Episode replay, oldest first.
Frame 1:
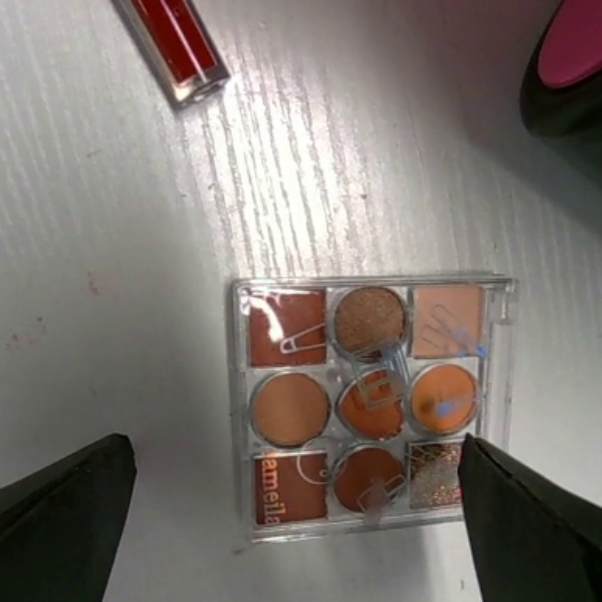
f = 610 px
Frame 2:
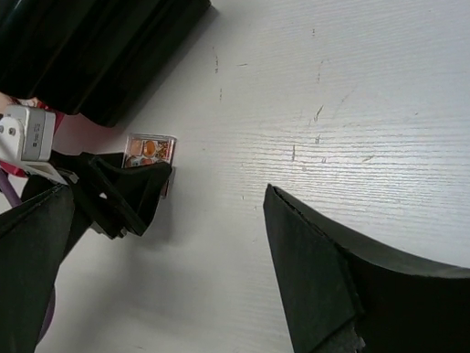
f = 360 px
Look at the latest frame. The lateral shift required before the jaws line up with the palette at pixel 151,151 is 3.3 cm left.
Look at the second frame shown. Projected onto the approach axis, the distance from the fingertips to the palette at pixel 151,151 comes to 18.9 cm.
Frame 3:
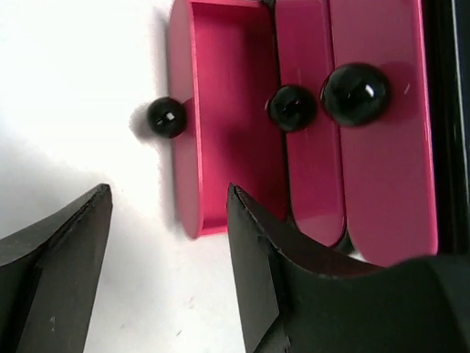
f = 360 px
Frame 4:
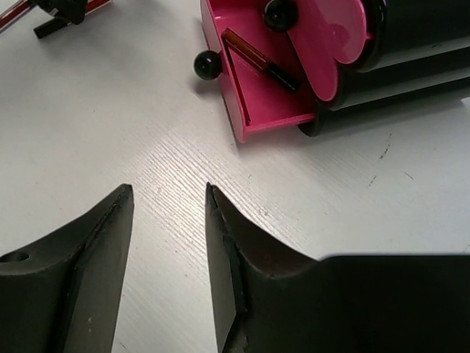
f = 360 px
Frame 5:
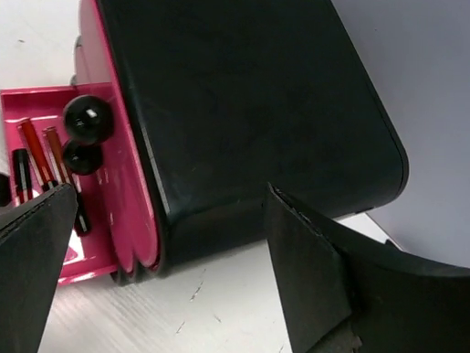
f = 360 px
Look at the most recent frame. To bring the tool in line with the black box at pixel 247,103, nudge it right.
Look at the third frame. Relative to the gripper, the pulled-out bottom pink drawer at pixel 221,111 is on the right.
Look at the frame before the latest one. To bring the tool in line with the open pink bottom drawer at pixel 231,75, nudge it right.
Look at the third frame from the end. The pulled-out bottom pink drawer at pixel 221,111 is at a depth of 29.8 cm.
